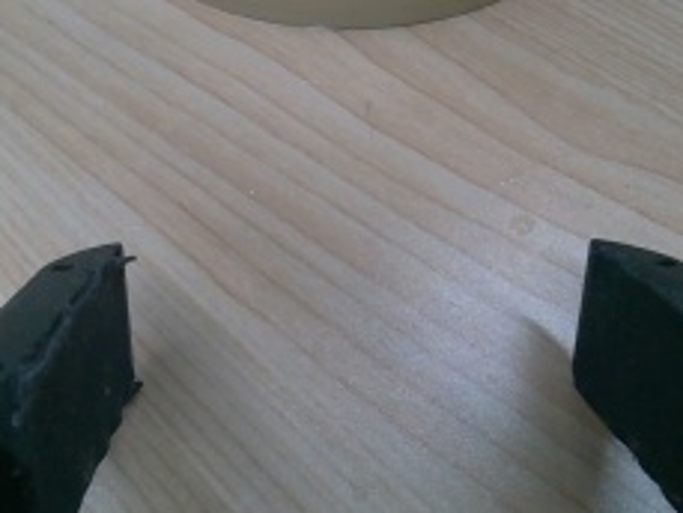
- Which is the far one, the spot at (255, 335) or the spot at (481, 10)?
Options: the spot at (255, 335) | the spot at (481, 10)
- the spot at (481, 10)
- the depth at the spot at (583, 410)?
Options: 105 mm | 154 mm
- 105 mm
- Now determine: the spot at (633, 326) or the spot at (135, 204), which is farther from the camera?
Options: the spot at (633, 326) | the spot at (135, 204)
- the spot at (135, 204)
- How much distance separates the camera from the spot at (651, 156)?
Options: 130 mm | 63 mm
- 130 mm
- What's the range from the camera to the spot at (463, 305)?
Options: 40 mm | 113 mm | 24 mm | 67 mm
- 113 mm
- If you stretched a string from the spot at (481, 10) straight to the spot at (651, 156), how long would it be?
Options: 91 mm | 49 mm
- 49 mm
